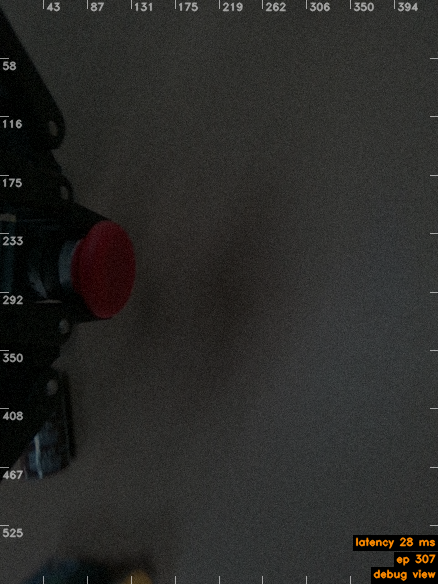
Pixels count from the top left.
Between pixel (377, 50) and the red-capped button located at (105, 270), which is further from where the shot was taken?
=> Pixel (377, 50), I'd say.
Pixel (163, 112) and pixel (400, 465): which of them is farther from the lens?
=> It's pixel (163, 112).
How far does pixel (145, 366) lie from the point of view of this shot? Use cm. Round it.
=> It's about 23 cm away.
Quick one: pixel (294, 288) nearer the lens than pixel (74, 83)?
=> Yes.
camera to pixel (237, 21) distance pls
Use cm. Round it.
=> 24 cm, roughly.
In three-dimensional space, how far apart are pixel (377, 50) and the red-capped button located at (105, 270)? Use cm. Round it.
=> About 21 cm, straight-line.
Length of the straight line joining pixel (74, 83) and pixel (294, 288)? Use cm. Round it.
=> I get 23 cm.
